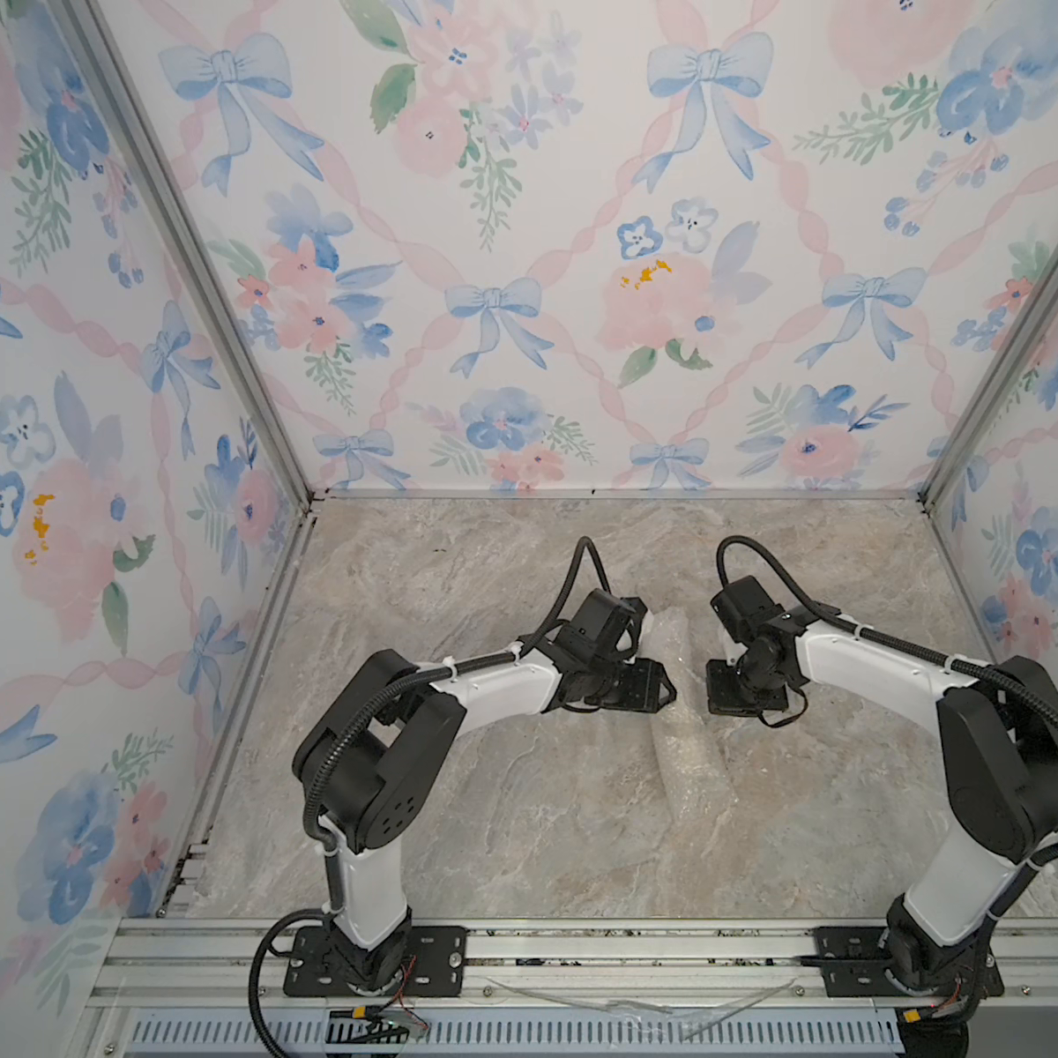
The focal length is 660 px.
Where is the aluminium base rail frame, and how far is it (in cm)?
(150, 967), 76.5 cm
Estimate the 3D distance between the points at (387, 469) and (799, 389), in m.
0.741
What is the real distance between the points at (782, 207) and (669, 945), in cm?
94.3
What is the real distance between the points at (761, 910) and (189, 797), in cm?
78.1
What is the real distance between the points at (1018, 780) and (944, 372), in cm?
79.6
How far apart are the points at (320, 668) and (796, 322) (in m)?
0.894
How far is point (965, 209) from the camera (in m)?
0.874
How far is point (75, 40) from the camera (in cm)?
69.7
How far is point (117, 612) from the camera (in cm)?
76.4
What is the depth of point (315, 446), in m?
1.175
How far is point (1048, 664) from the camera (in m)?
0.959
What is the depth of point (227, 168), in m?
0.829
